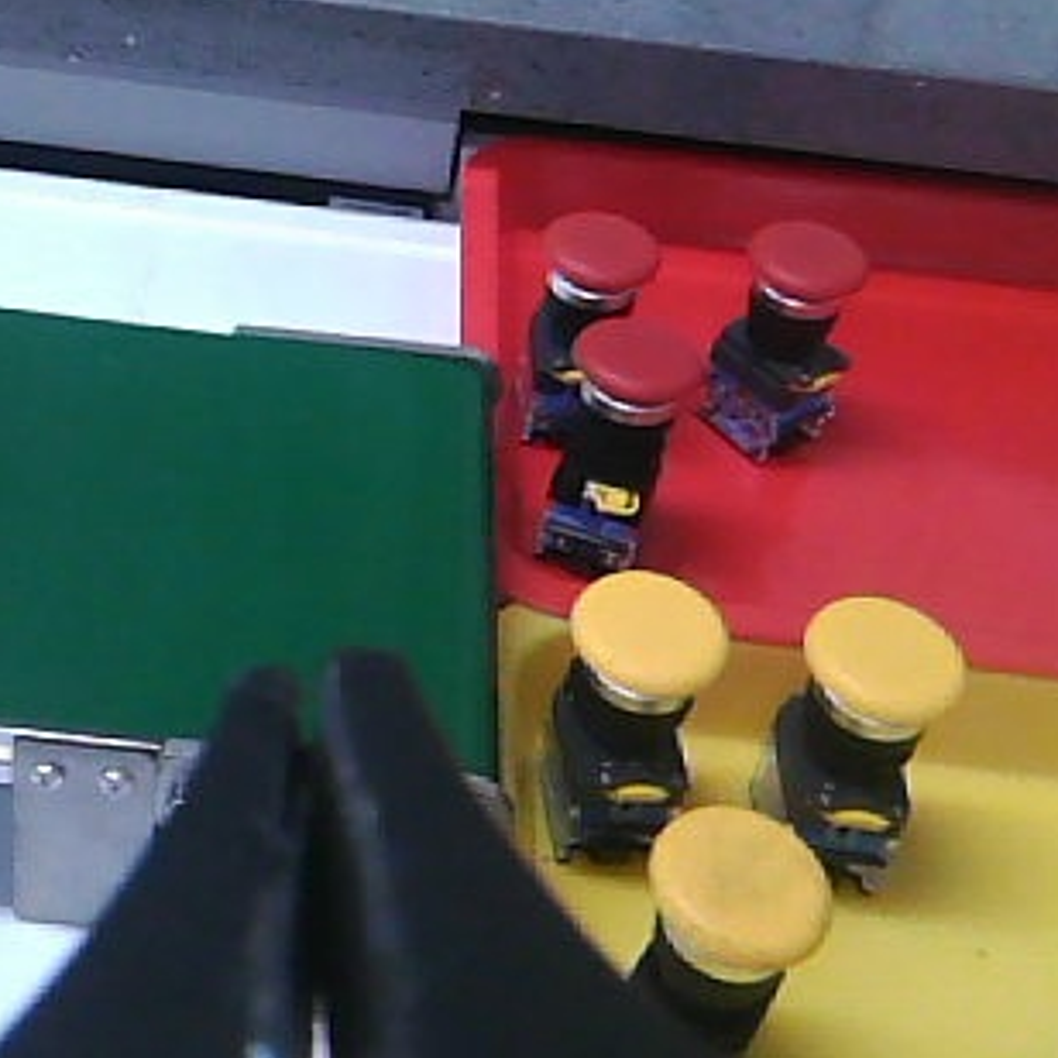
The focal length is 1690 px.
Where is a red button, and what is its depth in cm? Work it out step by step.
Position in the image: (606, 252)
Edges: (547, 252), (657, 252)
Apparent size = 657 - 547 = 110 px
Actual size ≈ 3.5 cm
Depth = focal length × actual size / apparent size = 1690 × 3.5 / 110 = 53.8 cm
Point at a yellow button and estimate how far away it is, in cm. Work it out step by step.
Position in the image: (650, 637)
Edges: (571, 635), (726, 635)
Apparent size = 726 - 571 = 155 px
Actual size ≈ 3.7 cm
Depth = focal length × actual size / apparent size = 1690 × 3.7 / 155 = 40.3 cm
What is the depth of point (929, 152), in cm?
62.8
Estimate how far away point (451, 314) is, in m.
0.632
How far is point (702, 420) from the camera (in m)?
0.588
